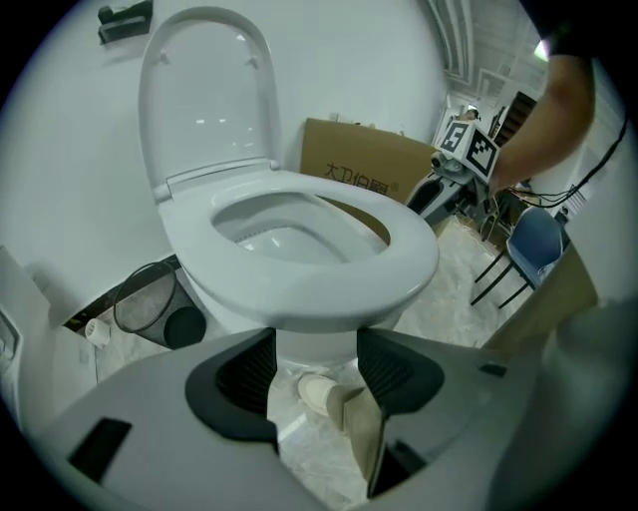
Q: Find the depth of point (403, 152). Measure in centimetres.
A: 45.5 centimetres
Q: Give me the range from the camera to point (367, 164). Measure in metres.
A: 0.576 metres
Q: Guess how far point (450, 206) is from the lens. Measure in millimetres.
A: 180 millimetres
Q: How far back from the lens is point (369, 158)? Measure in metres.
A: 0.558 metres
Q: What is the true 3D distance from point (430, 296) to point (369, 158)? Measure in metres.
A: 0.889 metres
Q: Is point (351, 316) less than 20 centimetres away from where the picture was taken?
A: yes
